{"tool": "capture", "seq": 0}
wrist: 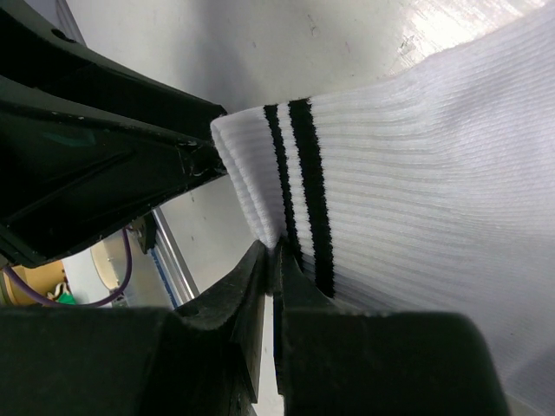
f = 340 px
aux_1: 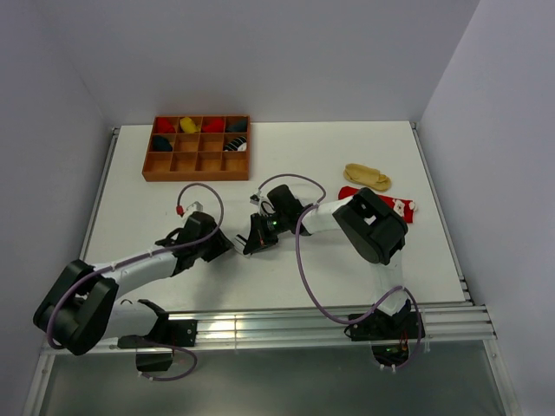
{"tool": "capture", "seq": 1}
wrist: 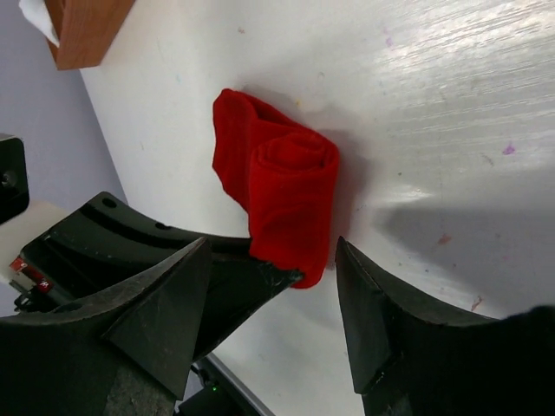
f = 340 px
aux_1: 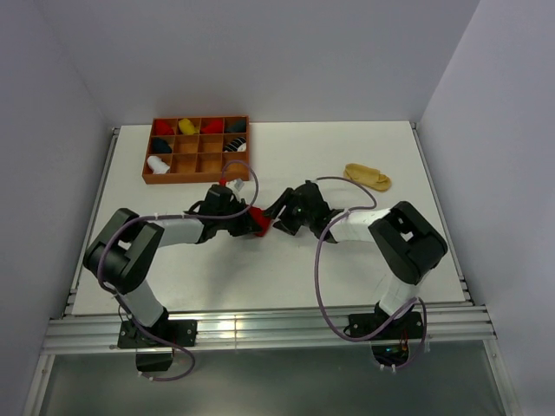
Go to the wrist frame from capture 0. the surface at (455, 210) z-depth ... 8.1 cm.
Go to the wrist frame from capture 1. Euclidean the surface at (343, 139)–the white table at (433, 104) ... 4.6 cm.
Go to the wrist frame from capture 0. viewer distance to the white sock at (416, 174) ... 8.6 cm.
